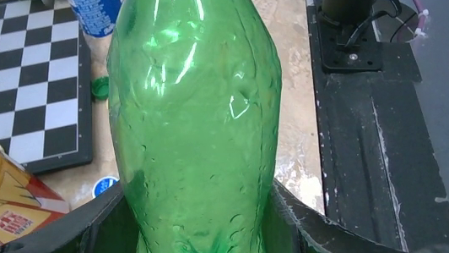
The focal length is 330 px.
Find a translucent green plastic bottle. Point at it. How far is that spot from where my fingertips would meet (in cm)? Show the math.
Where the fingertips would meet: pixel (200, 183), depth ~ 14.8 cm
Translucent green plastic bottle: pixel (195, 68), depth ~ 8.4 cm
Ahead = object depth - fingertip depth = 8.4 - 14.8 = -6.4 cm
Right of the fingertips ~ 0.2 cm
Down from the fingertips ~ -4.0 cm
Distance = sqrt(ahead**2 + right**2 + down**2) = sqrt((-6.4)**2 + 0.2**2 + (-4.0)**2) = 7.5 cm
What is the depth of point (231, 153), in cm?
9.3
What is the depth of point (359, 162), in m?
0.332
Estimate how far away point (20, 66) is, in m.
0.408
